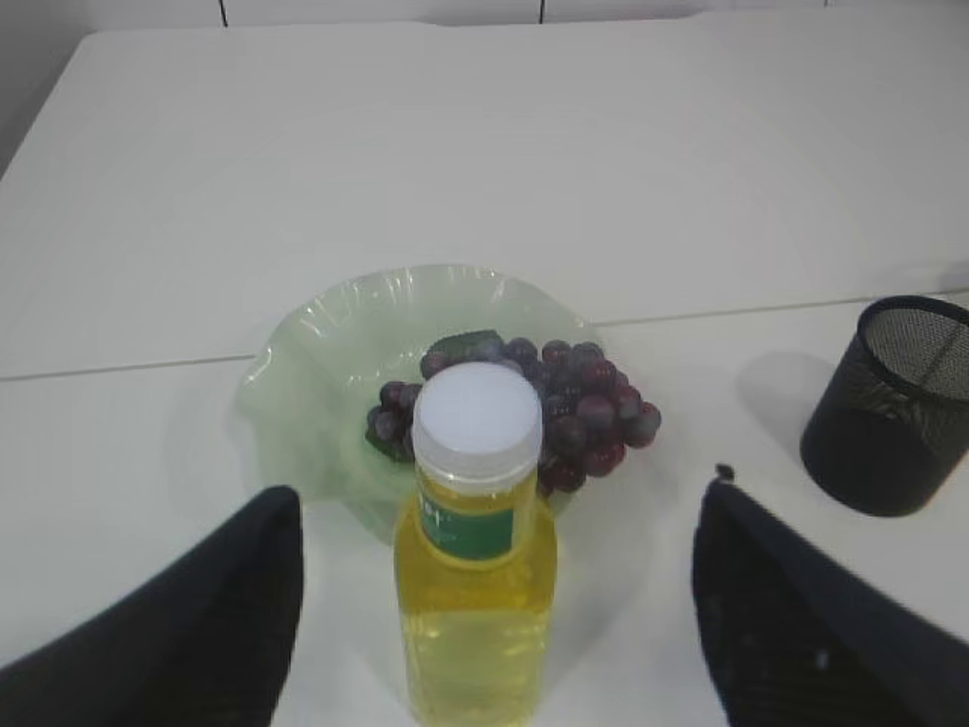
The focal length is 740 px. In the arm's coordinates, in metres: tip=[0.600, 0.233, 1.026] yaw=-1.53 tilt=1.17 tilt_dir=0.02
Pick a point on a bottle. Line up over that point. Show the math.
Bottle: pixel (476, 549)
Spot straight below the gripper: below the picture
Error right in the picture ≈ -0.001 m
Error up in the picture ≈ 0.069 m
Picture right, in the arm's axes = (cos(yaw), sin(yaw)) = (cos(-1.53), sin(-1.53)) = (0.041, -0.999)
Picture up, in the arm's axes = (-sin(yaw), cos(yaw)) = (0.999, 0.041)
Move = error right * picture right + error up * picture up = -0.001 * (0.041, -0.999) + 0.069 * (0.999, 0.041) = (0.069, 0.004) m
New position = tip + move = (0.600, 0.233) + (0.069, 0.004) = (0.669, 0.237) m
Distance to move = sqrt(0.069^2 + 0.004^2) = 0.069 m
Lined up before moving (within 0.02 m)? 0.069 >= 0.02, so no
